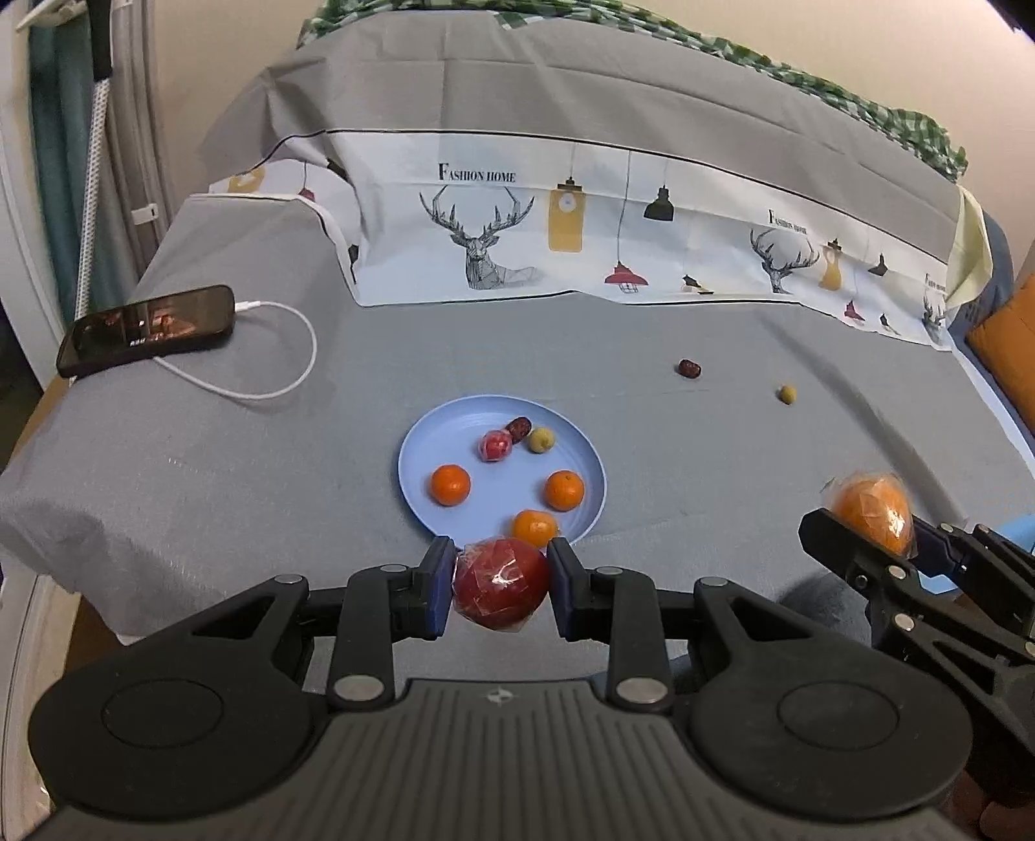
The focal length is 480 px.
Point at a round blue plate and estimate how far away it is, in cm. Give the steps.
Location: (447, 436)
Edges: (398, 473), (602, 466)
Size in the image = √((602 - 398)² + (473 - 466)²) = 204 px
Real size ≈ 19.8 cm
Distance from the camera = focal length · real size / size in the image = 480 · 19.8 / 204 = 46.6 cm
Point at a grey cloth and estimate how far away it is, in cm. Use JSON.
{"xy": [160, 497], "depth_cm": 24.2}
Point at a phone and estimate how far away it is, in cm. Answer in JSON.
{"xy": [195, 319], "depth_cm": 31.7}
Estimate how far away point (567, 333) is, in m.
0.652
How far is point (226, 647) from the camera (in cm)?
6.3
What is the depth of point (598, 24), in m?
0.577
